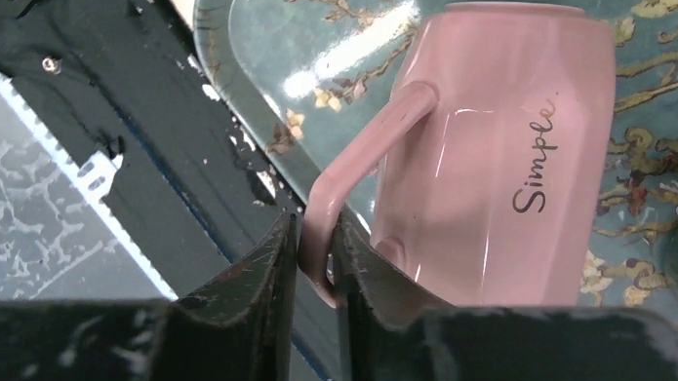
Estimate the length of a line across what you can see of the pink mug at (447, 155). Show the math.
Real size ≈ 7.9 cm
Edge pixels: (343, 150), (603, 164)
Apparent size = sqrt((603 - 343)^2 + (164 - 150)^2) = 260 px
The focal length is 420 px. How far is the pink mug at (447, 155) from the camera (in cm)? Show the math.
Depth = focal length * real size / apparent size = 420 * 7.9 / 260 = 12.8 cm
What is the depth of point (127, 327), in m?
0.033
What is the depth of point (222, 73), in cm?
21.5
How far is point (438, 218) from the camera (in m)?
0.134
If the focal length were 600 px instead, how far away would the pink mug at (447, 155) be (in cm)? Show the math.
Depth = focal length * real size / apparent size = 600 * 7.9 / 260 = 18.2 cm
